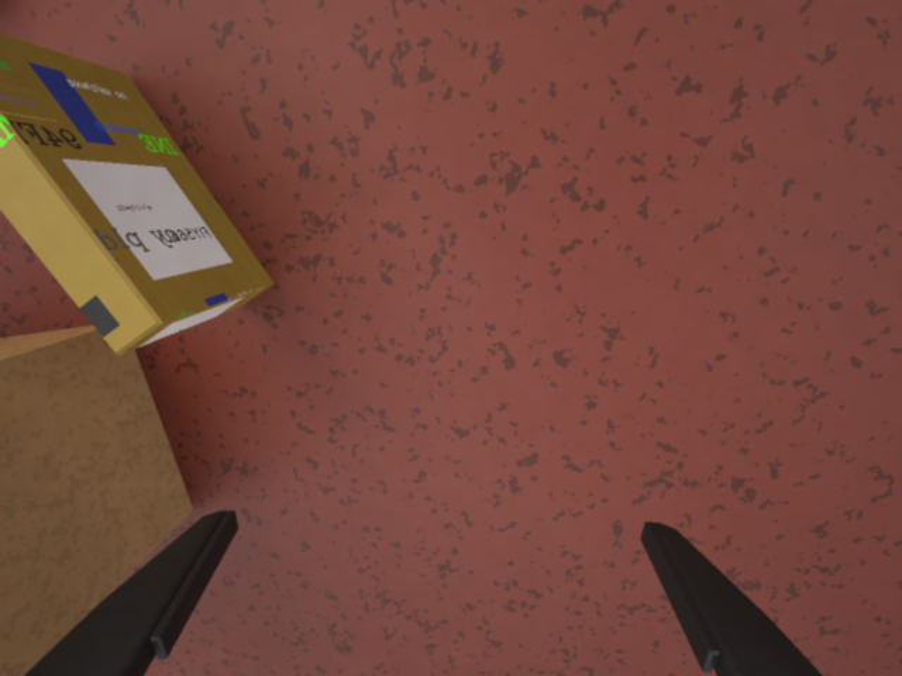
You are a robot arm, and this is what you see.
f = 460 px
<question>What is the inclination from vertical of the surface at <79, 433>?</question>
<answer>0°.</answer>
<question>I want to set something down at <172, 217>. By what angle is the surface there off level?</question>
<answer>90°.</answer>
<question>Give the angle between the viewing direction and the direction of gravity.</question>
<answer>19°.</answer>
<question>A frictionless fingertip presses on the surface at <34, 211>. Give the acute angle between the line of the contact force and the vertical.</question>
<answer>0°.</answer>
